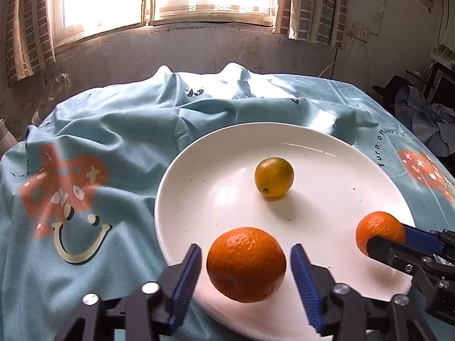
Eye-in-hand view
1. Looking at this photo's reflection in a mirror, which side of the picture is the light blue printed cloth at <107, 141> on, right or left?
right
2. Would the orange at <247, 265> need a longer hook than the yellow-green citrus to pull it in to the camera?
no
